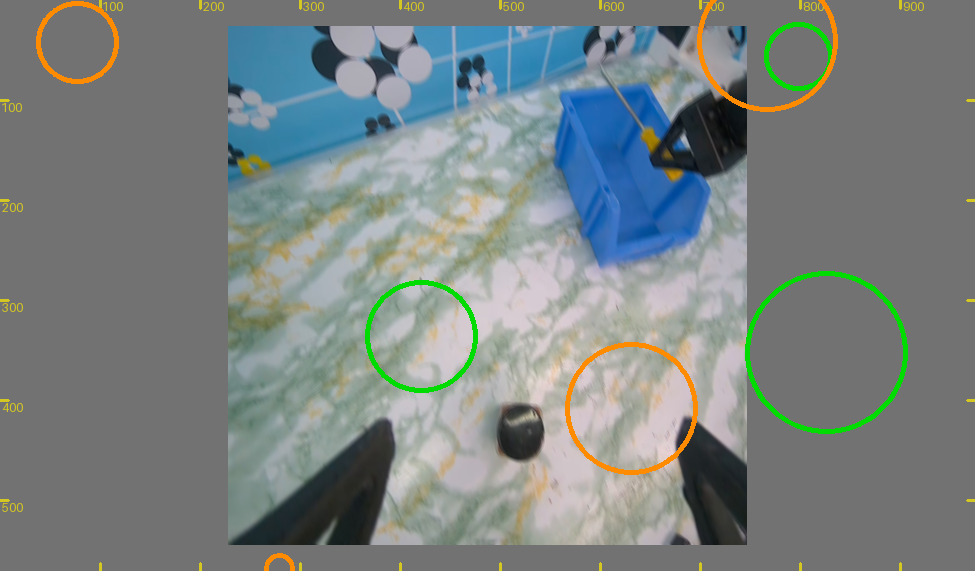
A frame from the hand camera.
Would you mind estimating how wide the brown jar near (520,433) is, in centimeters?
4
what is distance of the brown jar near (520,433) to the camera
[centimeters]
26
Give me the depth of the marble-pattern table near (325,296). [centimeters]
39
